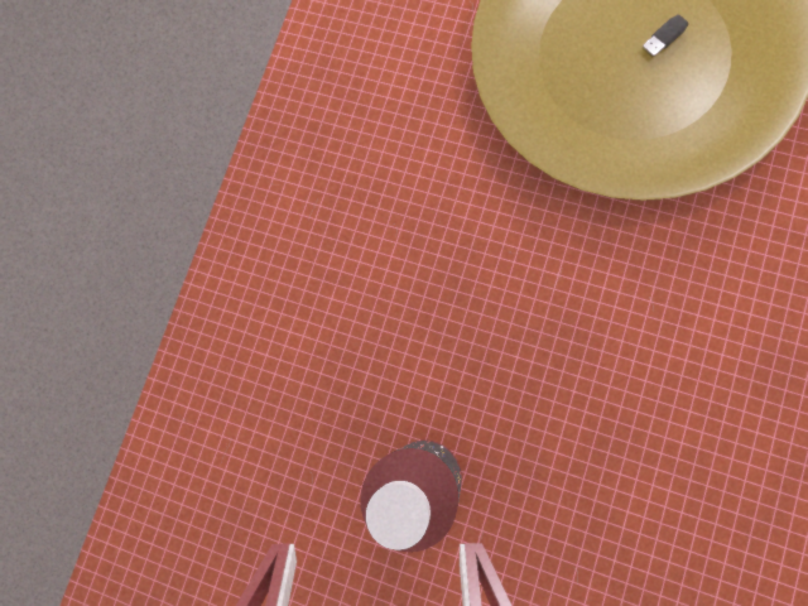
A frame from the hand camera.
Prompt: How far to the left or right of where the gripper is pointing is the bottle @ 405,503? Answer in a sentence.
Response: That's 5 mm to the right.

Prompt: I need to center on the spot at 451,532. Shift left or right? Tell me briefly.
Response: Should be right.

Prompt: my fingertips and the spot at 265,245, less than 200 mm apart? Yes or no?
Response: No

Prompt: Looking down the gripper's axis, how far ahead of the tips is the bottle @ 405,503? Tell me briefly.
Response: Roughly 121 mm ahead of the tips.

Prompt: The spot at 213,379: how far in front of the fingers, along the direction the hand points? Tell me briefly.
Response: Looks like 312 mm.

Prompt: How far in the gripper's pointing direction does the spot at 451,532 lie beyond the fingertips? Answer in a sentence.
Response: That'd be 228 mm.

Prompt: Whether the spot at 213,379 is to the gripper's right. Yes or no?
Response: No

